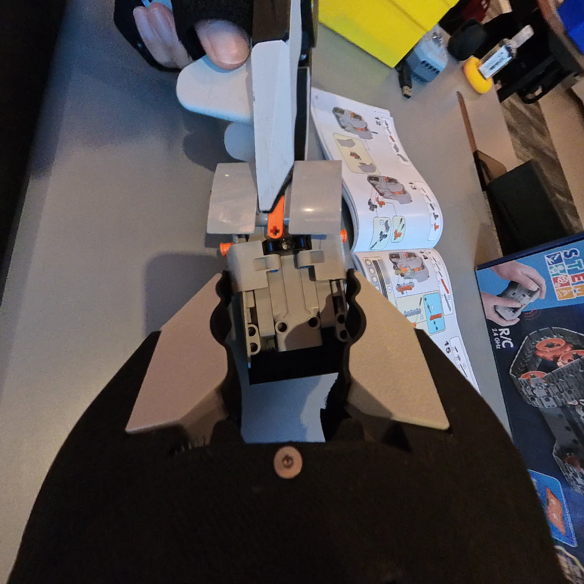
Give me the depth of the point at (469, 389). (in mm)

approx. 69 mm

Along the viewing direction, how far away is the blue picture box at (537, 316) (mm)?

approx. 255 mm

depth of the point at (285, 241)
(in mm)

approx. 123 mm

